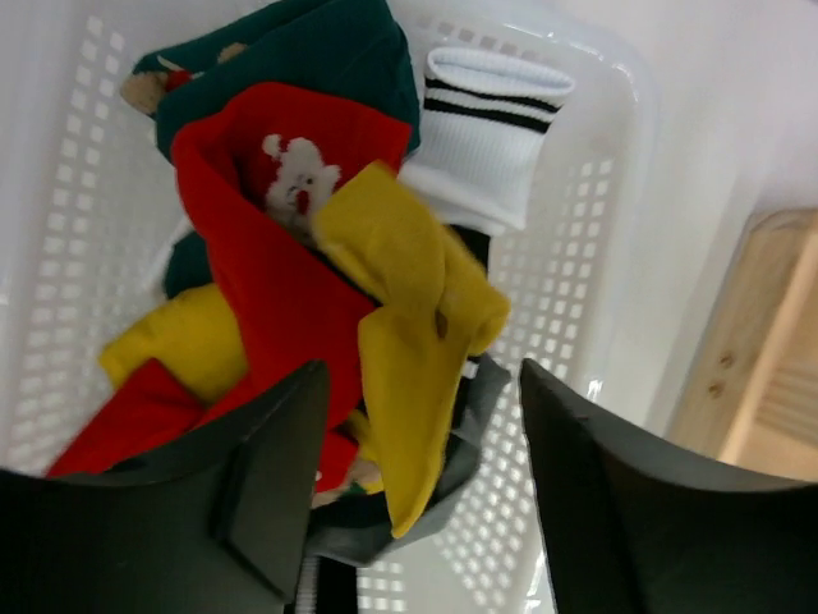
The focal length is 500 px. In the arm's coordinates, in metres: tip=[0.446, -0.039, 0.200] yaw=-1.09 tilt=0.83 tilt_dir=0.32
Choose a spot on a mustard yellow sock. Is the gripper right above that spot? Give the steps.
Mustard yellow sock: at (441, 314)
Spot straight below the gripper: (400, 351)
Error right in the image ≈ 0.015 m
Error up in the image ≈ 0.014 m
Image right, in the arm's axes = (cos(yaw), sin(yaw)) = (cos(-1.09), sin(-1.09)) = (0.462, -0.887)
Image up, in the arm's axes = (-sin(yaw), cos(yaw)) = (0.887, 0.462)
Move = error right * image right + error up * image up = 0.015 * (0.462, -0.887) + 0.014 * (0.887, 0.462) = (0.019, -0.007) m
Target = tip + move = (0.446, -0.039) + (0.019, -0.007) = (0.465, -0.046) m
Length of the move = sqrt(0.019^2 + (-0.007)^2) = 0.02025 m
Lined up (within 0.02 m)? 0.02025 >= 0.02, so no
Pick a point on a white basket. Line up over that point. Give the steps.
White basket: at (90, 211)
Spot straight below the gripper: (400, 351)
Error right in the image ≈ -0.137 m
Error up in the image ≈ 0.060 m
Image right, in the arm's axes = (cos(yaw), sin(yaw)) = (cos(-1.09), sin(-1.09)) = (0.462, -0.887)
Image up, in the arm's axes = (-sin(yaw), cos(yaw)) = (0.887, 0.462)
Move = error right * image right + error up * image up = -0.137 * (0.462, -0.887) + 0.060 * (0.887, 0.462) = (-0.010, 0.149) m
Target = tip + move = (0.446, -0.039) + (-0.010, 0.149) = (0.436, 0.110) m
Length of the move = sqrt((-0.010)^2 + 0.149^2) = 0.149 m
Lined up before moving (within 0.02 m)? 0.149 >= 0.02, so no
